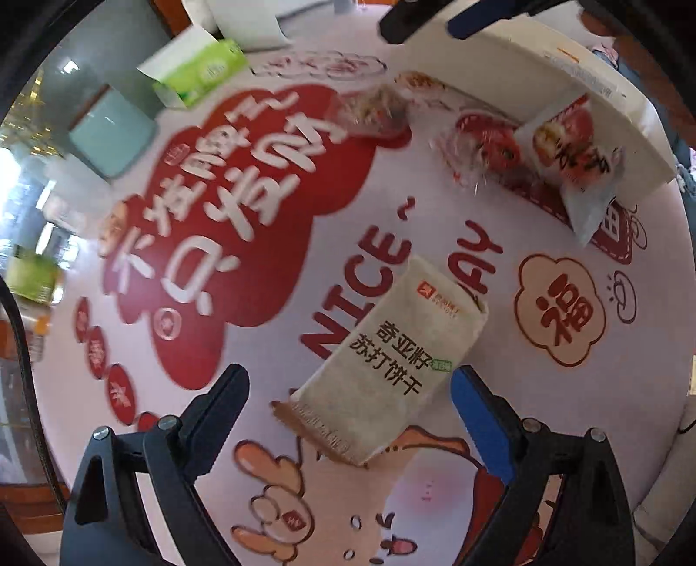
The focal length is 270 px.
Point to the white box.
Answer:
(522,87)

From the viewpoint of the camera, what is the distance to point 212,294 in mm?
179

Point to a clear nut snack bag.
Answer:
(378, 111)

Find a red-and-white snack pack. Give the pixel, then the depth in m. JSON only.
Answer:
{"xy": [483, 147], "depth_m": 0.154}

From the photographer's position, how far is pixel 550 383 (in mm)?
129

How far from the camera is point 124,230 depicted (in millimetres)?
224

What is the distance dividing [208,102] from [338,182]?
11.03 inches

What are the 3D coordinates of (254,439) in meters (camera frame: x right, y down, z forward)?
(-0.059, 0.093, 0.147)

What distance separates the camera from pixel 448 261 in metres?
0.161

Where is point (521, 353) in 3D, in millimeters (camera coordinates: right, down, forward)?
(109, 36, 138)

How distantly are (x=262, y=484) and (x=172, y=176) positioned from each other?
307mm

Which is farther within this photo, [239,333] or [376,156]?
[376,156]

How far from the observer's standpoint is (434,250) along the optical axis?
16.4 centimetres

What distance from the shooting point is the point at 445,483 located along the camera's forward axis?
0.124 meters

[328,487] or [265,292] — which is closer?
[328,487]

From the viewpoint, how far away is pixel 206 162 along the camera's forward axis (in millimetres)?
224

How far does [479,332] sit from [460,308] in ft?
0.060

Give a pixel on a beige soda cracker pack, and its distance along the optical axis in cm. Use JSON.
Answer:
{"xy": [386, 361], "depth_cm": 13.7}

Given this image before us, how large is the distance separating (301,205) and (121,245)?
221mm

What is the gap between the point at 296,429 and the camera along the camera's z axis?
0.143 m
